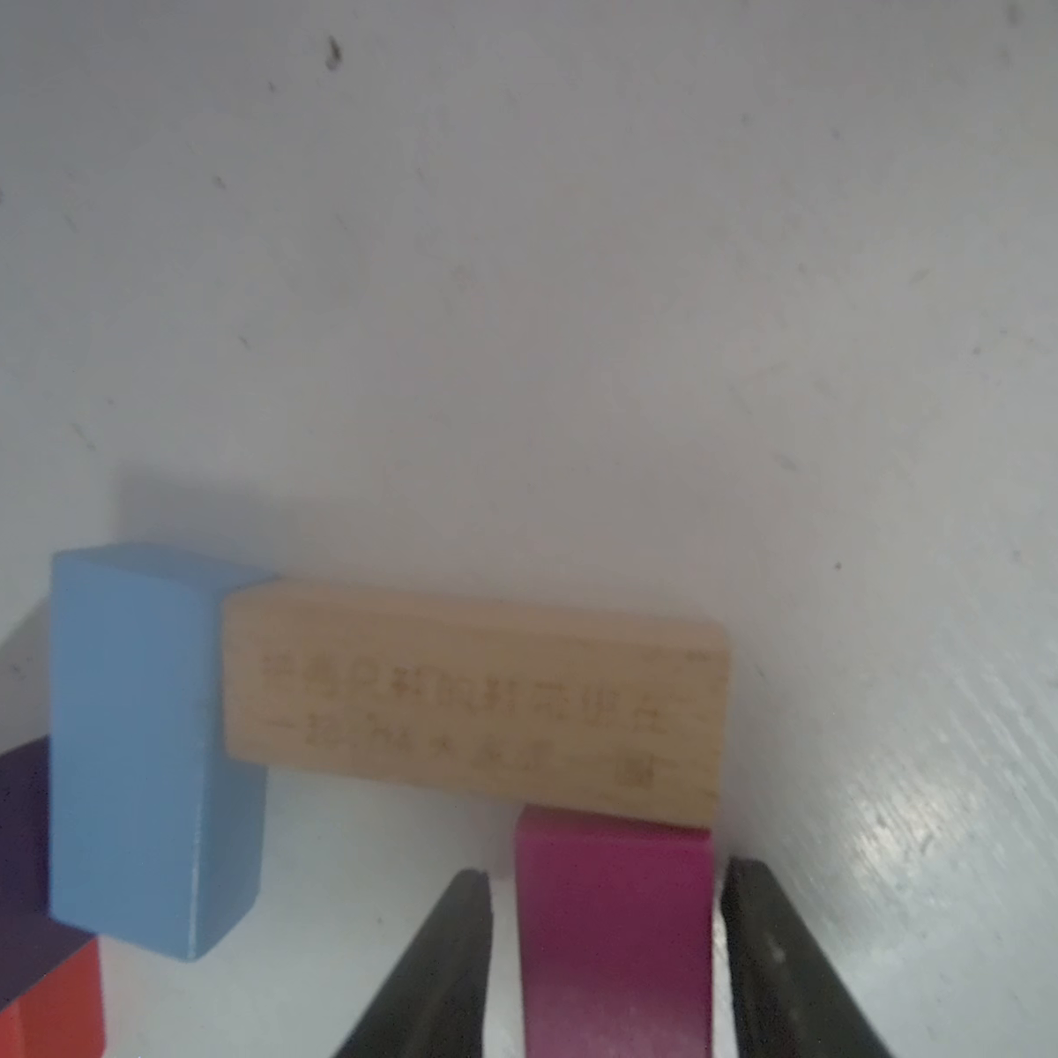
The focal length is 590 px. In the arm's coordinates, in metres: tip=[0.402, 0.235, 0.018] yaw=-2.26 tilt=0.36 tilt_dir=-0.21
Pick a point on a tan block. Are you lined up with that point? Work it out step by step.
Tan block: at (473, 705)
Where the gripper would land: (570, 880)
Offset right in the image ≈ -0.011 m
Offset up in the image ≈ 0.034 m
Image right, in the arm's axes = (cos(yaw), sin(yaw)) = (cos(-2.26), sin(-2.26)) = (-0.636, -0.772)
Image up, in the arm's axes = (-sin(yaw), cos(yaw)) = (0.772, -0.636)
Move = offset right × image right + offset up × image up = -0.011 × (-0.636, -0.772) + 0.034 × (0.772, -0.636) = (0.033, -0.013) m
New position = tip + move = (0.402, 0.235) + (0.033, -0.013) = (0.435, 0.222) m
Length of the move = √(0.033² + (-0.013)²) = 0.035 m
Lined up (within 0.02 m)? 0.035 ≥ 0.02, so no
